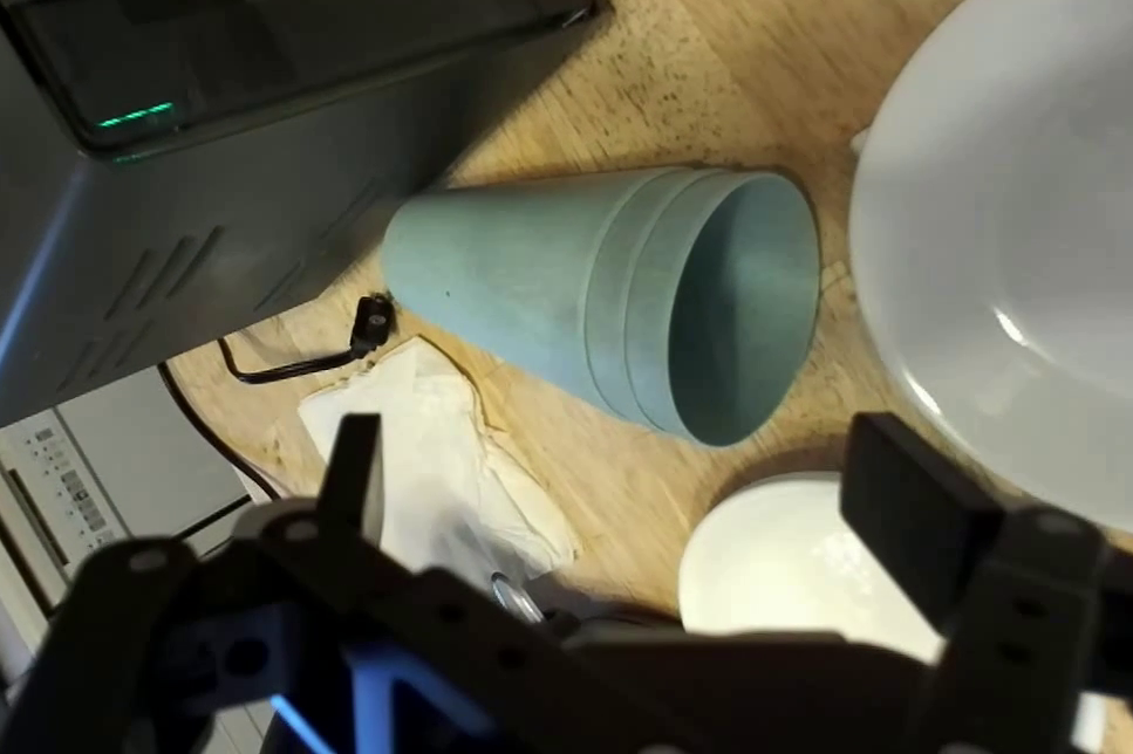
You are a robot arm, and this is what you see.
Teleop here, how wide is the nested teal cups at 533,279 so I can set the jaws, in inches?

Looks like 3.1 in.

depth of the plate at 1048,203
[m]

About 0.246 m.

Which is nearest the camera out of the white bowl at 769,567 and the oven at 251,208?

The oven is closer.

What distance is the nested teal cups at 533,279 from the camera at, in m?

About 0.285 m.

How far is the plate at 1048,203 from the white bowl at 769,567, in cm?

It's about 17.0 cm.

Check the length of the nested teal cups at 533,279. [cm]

It comes to about 16.7 cm.

